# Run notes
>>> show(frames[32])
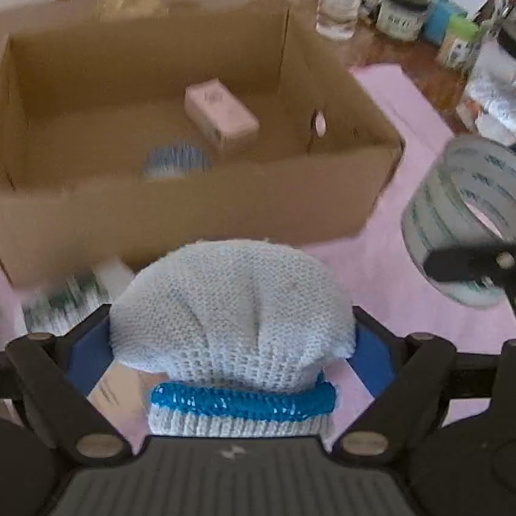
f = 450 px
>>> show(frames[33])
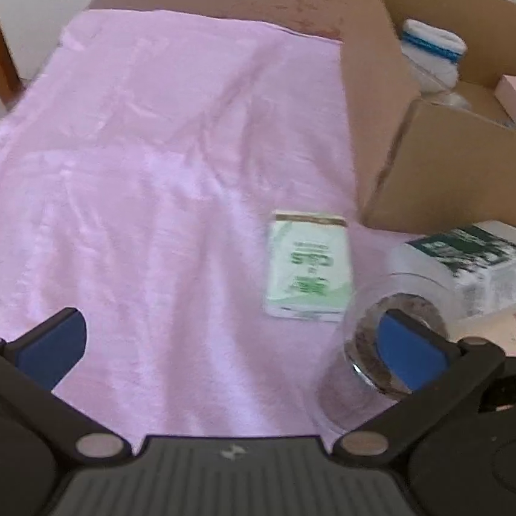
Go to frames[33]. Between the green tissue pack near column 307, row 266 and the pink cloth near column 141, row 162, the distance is 5.3 in.
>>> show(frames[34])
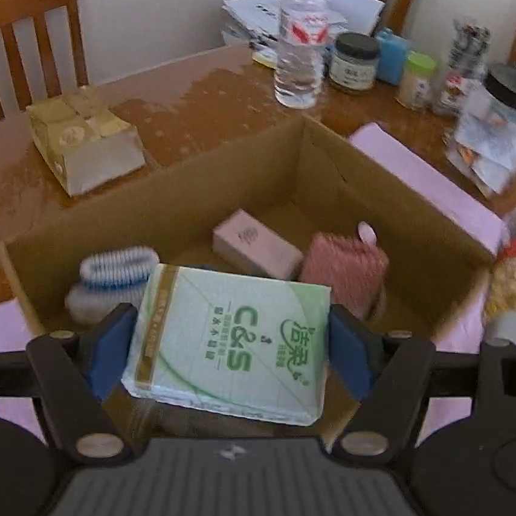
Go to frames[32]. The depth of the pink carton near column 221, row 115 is 16.5 in.
